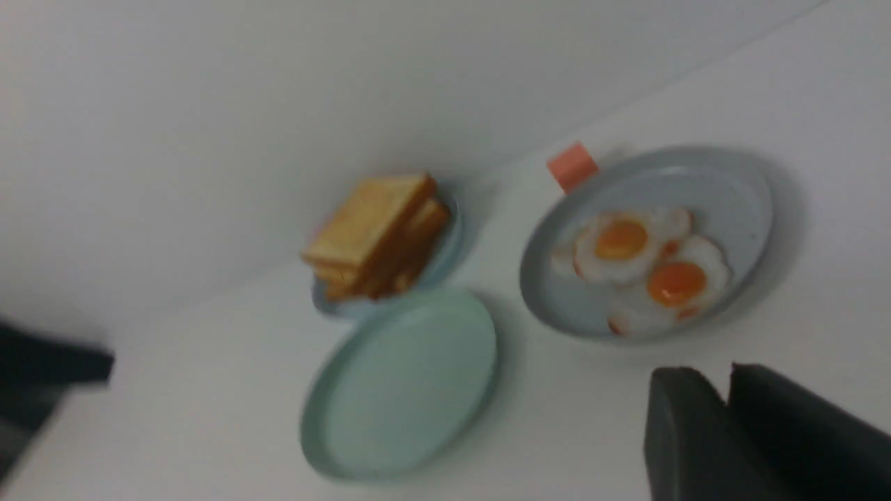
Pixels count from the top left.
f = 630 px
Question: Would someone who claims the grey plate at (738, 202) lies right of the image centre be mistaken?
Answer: No

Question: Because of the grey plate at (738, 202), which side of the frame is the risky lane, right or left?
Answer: Right

